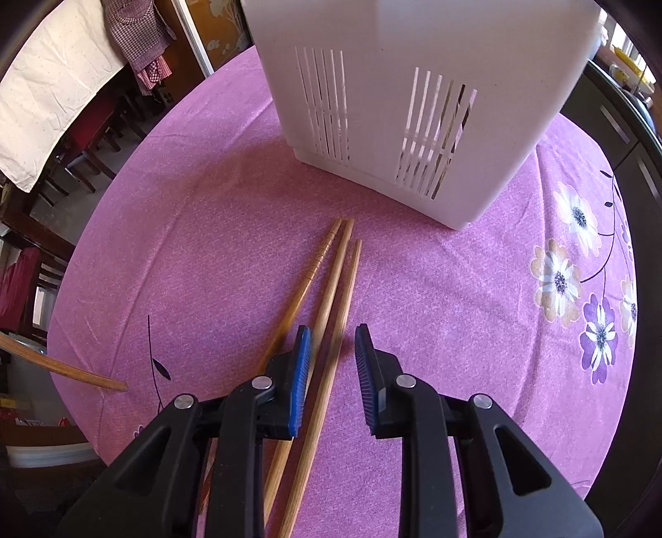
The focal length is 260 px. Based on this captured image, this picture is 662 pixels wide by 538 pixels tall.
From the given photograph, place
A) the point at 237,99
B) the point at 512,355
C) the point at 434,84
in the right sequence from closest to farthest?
1. the point at 434,84
2. the point at 512,355
3. the point at 237,99

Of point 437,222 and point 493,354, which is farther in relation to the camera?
point 437,222

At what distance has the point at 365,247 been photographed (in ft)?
0.483

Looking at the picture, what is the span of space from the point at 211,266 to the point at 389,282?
0.111m

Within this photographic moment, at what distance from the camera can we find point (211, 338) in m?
0.138

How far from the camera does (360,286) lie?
0.463 ft

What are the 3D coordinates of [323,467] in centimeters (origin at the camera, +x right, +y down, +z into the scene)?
(-0.3, 10.6, 11.0)

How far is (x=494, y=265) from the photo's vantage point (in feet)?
0.451

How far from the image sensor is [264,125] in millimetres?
193

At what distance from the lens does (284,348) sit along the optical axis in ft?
0.438

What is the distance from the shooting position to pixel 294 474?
0.359 feet

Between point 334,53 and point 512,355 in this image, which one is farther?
point 512,355

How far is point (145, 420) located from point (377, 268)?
0.627 ft

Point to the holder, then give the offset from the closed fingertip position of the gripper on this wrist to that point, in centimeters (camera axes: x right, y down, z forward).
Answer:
(392, 82), offset (2.4, -11.0, -5.3)

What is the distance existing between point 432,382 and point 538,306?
0.295 feet

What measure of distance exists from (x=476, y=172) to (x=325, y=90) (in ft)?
0.258

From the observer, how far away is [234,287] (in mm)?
147

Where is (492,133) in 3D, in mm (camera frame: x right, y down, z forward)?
(62, -53, 71)

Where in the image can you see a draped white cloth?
(49, 90)
